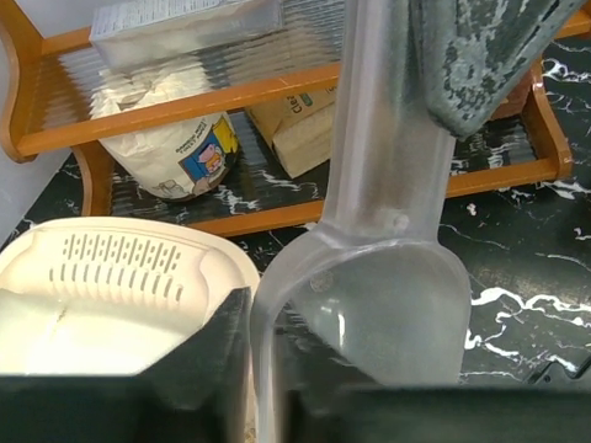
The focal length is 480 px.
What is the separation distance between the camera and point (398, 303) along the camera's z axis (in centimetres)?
13.2

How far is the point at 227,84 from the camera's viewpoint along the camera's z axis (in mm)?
411

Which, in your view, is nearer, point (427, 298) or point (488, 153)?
point (427, 298)

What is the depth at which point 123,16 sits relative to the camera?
418mm

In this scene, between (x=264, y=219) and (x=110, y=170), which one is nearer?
(x=264, y=219)

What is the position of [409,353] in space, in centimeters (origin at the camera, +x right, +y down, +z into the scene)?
(3.3, 3.9, 14.1)

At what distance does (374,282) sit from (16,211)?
1.901 feet

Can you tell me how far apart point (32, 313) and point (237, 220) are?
9.05 inches

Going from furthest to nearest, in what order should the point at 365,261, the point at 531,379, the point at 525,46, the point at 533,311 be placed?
the point at 533,311, the point at 531,379, the point at 365,261, the point at 525,46

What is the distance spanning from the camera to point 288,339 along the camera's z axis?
103 millimetres

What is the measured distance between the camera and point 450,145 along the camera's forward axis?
0.109m

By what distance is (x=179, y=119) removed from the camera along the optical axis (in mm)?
400

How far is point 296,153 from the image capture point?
48.5 cm

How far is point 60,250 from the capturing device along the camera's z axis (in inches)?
16.93

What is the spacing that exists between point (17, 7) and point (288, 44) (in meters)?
0.254

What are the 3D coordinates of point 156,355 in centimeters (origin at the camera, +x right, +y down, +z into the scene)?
(-13.6, 13.1, 46.0)

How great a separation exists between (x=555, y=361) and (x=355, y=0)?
38.8 cm
